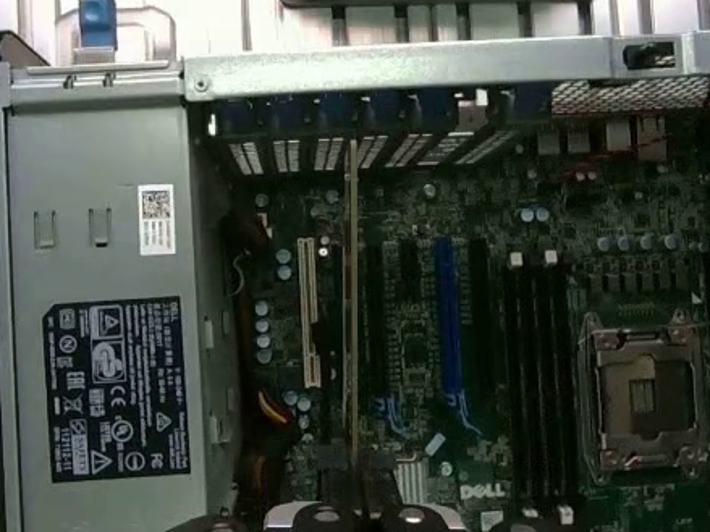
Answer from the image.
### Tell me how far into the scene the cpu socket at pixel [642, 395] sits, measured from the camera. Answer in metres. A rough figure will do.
0.39 metres

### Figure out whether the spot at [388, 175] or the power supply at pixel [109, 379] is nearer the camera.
The power supply at pixel [109, 379]

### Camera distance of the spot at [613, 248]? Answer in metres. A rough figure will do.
0.39 metres

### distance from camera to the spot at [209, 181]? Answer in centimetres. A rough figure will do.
28 centimetres

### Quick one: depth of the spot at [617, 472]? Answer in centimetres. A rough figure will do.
39 centimetres

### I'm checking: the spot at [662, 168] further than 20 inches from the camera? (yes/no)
No

